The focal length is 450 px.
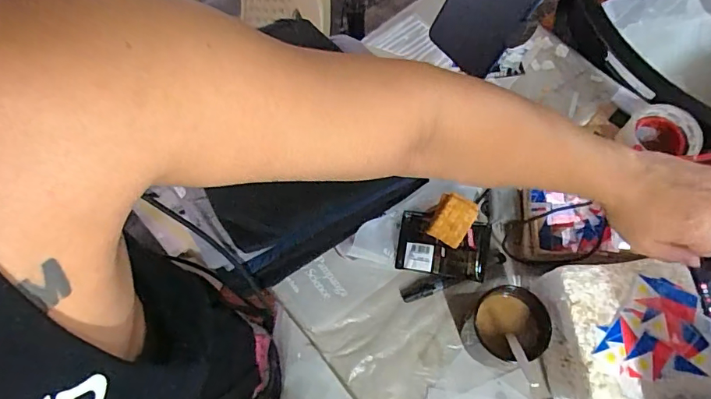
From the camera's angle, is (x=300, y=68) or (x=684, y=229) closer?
(x=300, y=68)

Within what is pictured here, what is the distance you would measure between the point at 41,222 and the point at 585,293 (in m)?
0.477

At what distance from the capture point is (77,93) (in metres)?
0.164

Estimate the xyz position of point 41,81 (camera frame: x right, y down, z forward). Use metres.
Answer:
(-0.110, -0.041, 0.158)

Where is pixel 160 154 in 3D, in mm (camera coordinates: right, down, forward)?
(-83, -19, 194)

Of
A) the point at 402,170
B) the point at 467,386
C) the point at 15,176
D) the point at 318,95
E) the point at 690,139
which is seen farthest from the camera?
the point at 690,139

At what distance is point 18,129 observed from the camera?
0.157 meters

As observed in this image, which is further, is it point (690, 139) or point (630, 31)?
point (630, 31)

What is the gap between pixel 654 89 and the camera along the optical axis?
0.674 metres

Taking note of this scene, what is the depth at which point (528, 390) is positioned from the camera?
1.789 ft

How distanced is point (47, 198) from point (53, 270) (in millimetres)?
35

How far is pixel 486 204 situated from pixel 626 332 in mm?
244

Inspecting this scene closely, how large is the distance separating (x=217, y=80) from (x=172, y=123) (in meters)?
0.028

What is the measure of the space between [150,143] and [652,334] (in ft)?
1.603

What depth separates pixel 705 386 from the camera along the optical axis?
432mm

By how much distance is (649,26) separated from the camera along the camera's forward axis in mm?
849

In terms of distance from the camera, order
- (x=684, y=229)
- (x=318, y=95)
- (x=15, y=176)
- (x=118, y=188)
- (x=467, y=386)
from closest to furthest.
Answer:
1. (x=15, y=176)
2. (x=118, y=188)
3. (x=318, y=95)
4. (x=684, y=229)
5. (x=467, y=386)

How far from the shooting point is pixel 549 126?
356mm

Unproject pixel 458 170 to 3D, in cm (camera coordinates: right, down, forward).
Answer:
(7.9, -2.3, 35.1)

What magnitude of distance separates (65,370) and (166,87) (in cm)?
14.2

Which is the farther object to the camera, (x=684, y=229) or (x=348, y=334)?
(x=348, y=334)

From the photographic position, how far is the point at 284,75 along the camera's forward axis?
237 mm

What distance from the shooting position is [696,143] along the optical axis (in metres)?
0.613
